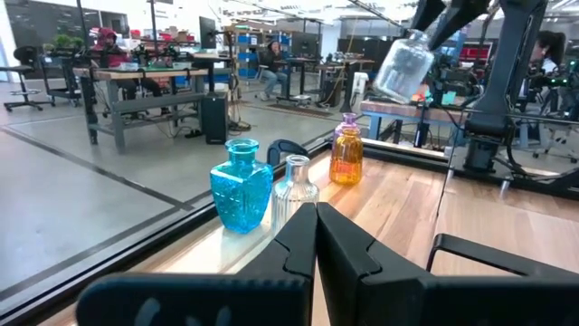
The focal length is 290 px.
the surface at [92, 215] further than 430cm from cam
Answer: no
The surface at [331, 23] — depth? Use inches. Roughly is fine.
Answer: The surface at [331, 23] sits about 219in away.
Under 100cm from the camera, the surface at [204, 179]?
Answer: no
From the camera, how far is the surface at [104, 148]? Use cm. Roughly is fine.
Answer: It's roughly 349cm from the lens.
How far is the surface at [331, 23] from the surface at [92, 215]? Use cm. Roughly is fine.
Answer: Roughly 511cm.
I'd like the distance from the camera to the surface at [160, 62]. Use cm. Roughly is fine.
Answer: About 385cm from the camera.
